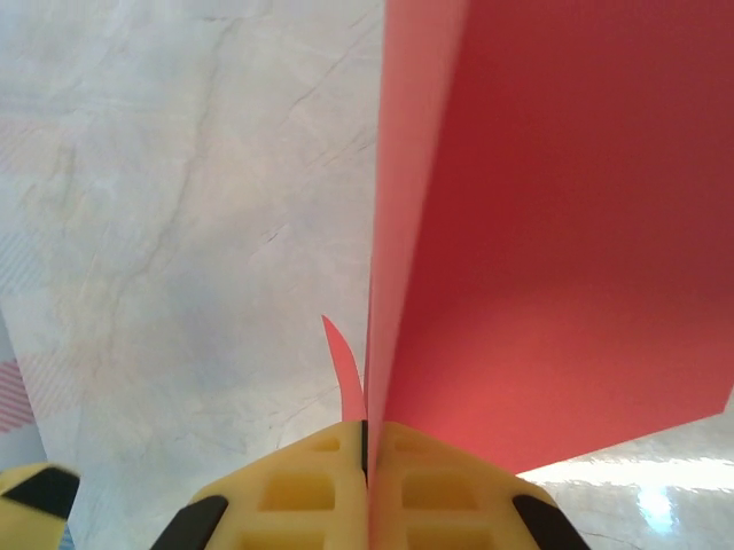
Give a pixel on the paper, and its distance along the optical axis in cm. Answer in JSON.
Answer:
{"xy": [551, 229], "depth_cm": 13.9}

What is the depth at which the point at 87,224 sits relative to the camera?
13.99 inches

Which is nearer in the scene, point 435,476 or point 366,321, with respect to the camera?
point 435,476

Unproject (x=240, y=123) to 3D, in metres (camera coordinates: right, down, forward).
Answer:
(-0.061, -0.077, 0.226)

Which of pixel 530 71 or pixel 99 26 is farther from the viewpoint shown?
pixel 99 26

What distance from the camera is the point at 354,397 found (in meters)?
0.21

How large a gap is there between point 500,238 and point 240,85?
15.3 centimetres

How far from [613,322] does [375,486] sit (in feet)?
0.34

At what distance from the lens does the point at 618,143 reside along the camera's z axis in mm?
126

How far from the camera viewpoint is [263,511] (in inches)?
2.39

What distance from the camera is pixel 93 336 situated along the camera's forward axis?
0.39 metres

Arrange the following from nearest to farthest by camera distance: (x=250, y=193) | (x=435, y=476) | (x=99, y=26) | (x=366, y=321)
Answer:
(x=435, y=476) → (x=366, y=321) → (x=250, y=193) → (x=99, y=26)

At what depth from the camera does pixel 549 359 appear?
5.77 inches

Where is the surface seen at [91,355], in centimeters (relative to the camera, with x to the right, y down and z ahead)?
(-24.3, 7.1, 40.2)

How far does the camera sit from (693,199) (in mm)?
121

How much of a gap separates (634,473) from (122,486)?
1.421 feet

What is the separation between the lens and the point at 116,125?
0.30 m

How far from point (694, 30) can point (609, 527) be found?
15.3cm
